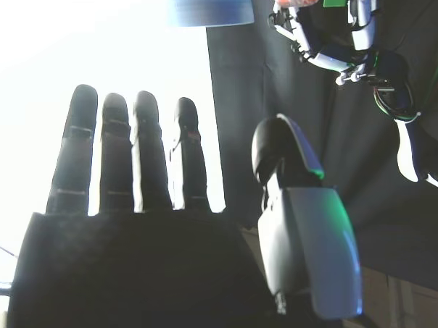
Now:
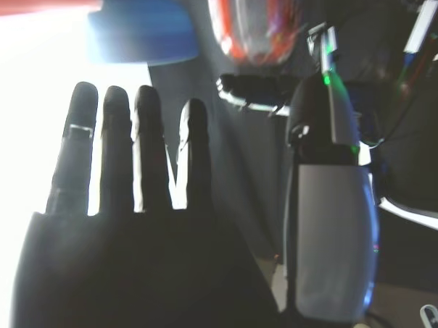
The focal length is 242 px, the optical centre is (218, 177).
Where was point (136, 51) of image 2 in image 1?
[200, 16]
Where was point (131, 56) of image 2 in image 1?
[196, 21]
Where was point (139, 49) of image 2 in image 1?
[202, 14]
